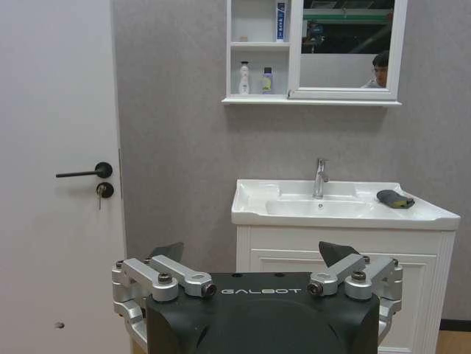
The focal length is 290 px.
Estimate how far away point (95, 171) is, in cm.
90.6
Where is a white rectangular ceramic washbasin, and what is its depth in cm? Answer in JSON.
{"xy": [338, 210], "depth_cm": 135.9}
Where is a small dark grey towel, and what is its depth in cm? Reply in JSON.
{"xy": [395, 198], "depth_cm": 126.8}
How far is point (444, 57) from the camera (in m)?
1.340
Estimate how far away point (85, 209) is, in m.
0.945
